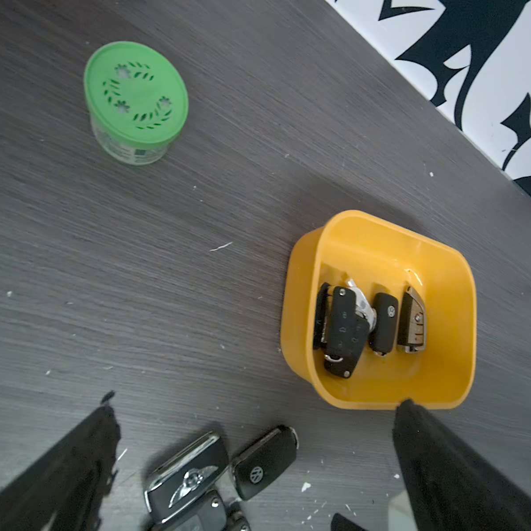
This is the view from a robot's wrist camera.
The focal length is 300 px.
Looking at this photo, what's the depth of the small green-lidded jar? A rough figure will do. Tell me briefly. 8 in, roughly.
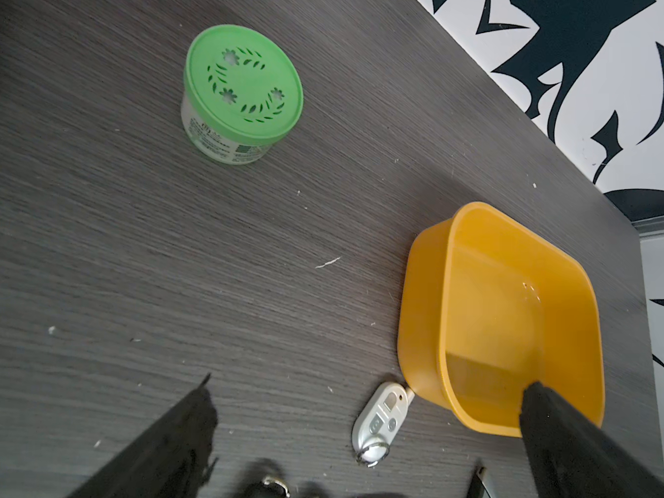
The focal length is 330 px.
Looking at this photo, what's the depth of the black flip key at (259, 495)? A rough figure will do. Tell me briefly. 7 in, roughly.
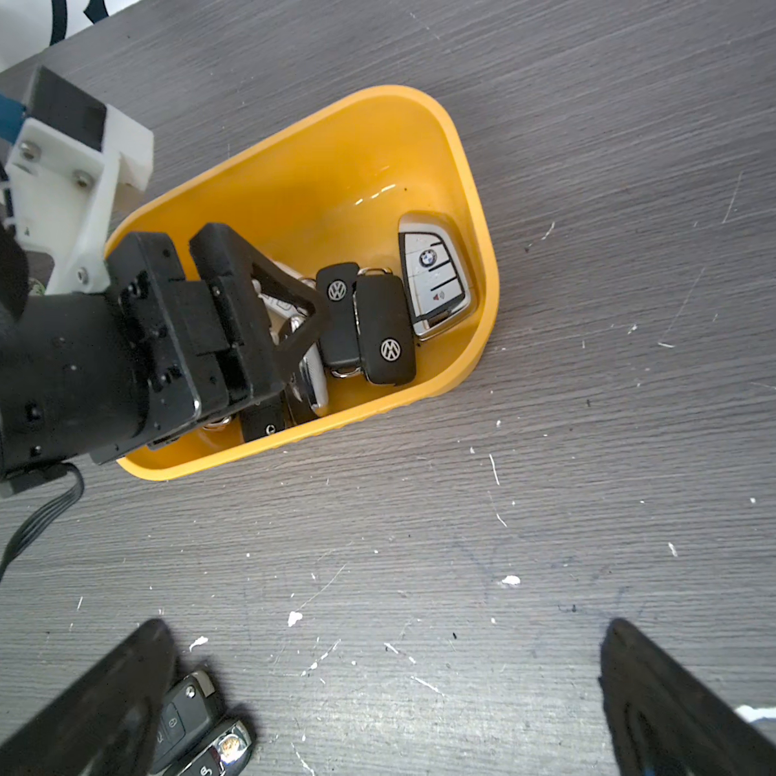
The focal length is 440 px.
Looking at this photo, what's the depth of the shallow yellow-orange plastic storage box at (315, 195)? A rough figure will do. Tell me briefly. 11 in, roughly.
